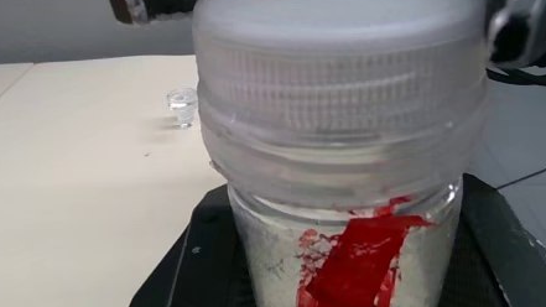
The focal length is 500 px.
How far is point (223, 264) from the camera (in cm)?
6.5
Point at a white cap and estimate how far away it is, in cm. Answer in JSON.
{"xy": [328, 105], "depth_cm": 5.2}
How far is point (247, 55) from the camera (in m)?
0.054
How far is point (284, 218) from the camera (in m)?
0.061
